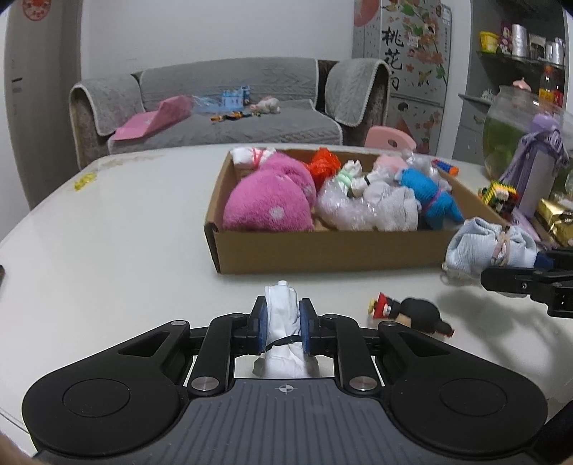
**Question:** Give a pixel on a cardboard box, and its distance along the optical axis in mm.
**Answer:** (322,247), 223mm

